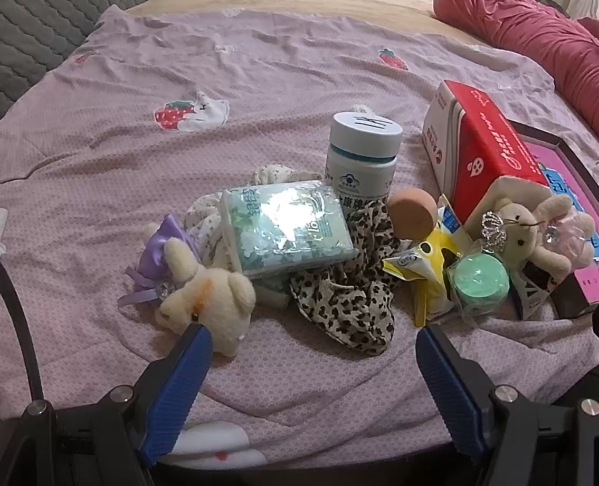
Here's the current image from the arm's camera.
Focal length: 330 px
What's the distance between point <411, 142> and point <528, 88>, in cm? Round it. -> They're about 54 centimeters apart.
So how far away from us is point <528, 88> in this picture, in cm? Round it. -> Roughly 58 centimeters from the viewpoint.
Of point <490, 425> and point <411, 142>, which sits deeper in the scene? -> Looks like point <411, 142>.
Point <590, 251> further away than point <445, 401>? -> Yes.
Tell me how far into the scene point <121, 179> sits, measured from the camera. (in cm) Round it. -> About 26 centimeters from the camera.
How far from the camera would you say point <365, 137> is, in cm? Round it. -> 19 centimeters from the camera.
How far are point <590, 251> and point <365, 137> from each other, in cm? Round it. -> My estimate is 22 centimeters.
